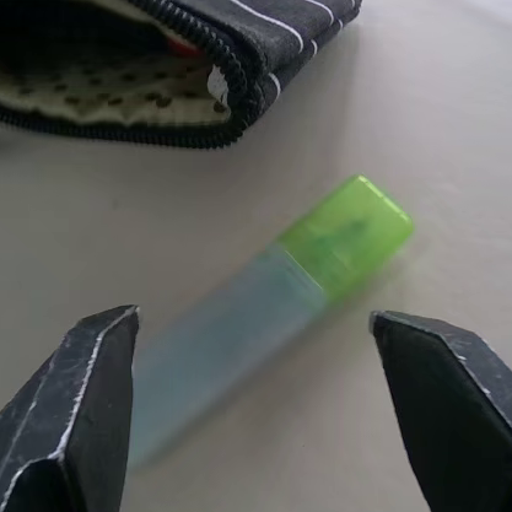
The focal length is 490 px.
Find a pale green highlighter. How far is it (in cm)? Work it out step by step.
Position in the image: (263, 310)
Edges: (222, 284), (276, 351)
Size in the image = √((276 - 222)² + (351 - 284)²) = 86 px
Real size ≈ 2.6 cm
Distance = focal length · real size / size in the image = 490 · 2.6 / 86 = 14.8 cm
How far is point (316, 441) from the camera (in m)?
0.13
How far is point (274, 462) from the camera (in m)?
0.13
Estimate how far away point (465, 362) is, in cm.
7.1
